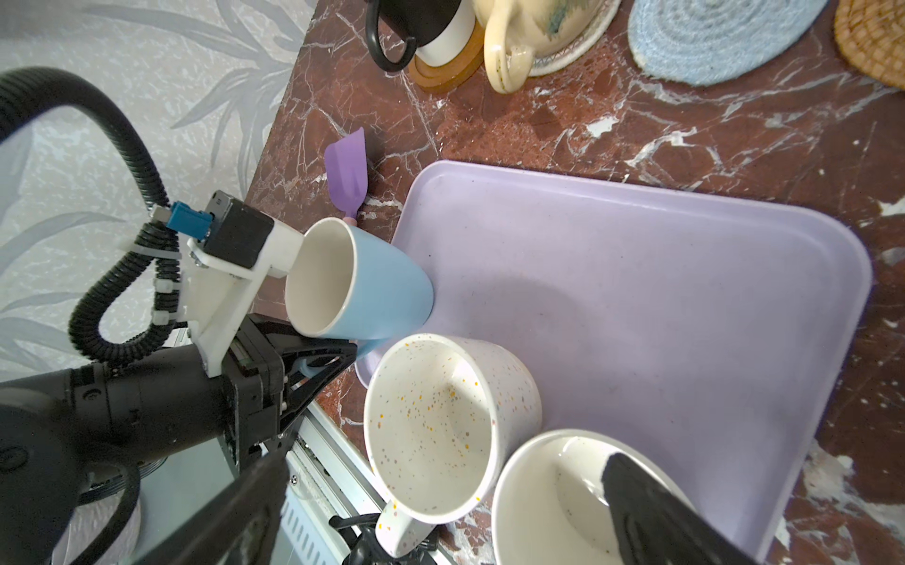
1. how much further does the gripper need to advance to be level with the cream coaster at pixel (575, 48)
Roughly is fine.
Roughly 25 centimeters
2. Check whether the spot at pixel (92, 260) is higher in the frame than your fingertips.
Yes
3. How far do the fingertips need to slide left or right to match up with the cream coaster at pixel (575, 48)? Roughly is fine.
Right 12 centimeters
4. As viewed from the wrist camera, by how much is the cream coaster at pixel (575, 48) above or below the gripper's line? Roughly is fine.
Up 13 centimeters
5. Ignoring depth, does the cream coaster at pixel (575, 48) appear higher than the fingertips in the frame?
Yes
